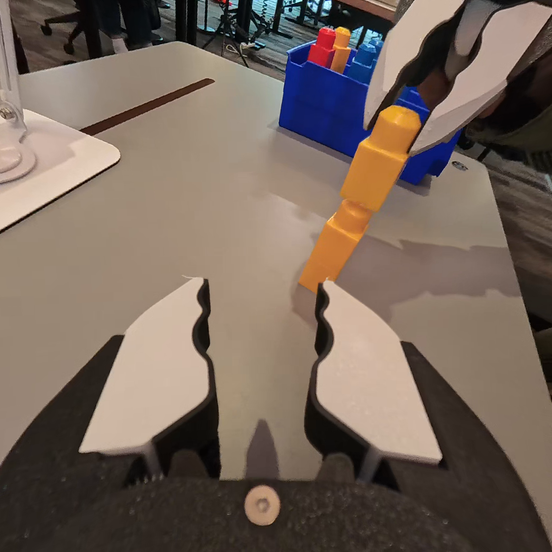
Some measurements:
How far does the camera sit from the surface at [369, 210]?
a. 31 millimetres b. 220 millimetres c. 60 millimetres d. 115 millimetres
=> b
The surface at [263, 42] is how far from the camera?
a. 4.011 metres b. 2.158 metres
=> a
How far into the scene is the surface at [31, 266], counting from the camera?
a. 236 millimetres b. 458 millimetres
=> a
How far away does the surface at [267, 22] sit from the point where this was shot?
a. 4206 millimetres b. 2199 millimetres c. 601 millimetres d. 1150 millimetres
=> a
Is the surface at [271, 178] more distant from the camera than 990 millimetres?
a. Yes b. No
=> b
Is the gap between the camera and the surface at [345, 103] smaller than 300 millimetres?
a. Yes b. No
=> b
